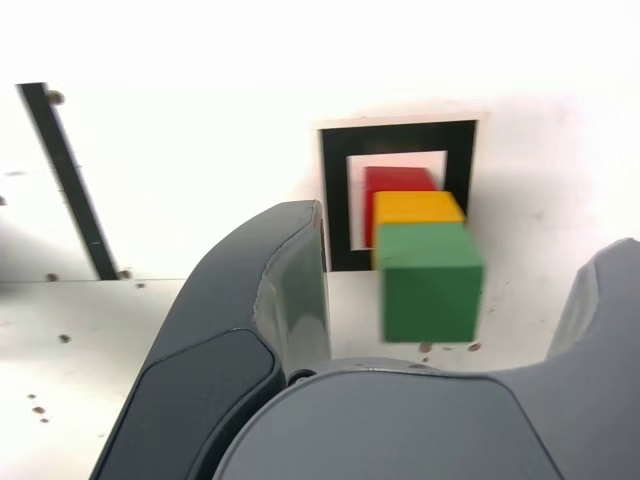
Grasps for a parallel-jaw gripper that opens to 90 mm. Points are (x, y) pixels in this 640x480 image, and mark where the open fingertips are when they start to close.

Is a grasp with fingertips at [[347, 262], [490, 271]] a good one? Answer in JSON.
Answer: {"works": true}

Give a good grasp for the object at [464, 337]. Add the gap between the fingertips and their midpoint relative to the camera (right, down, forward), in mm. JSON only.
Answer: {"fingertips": [[353, 267], [486, 263]], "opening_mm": 65, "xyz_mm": [50, 12, 192]}

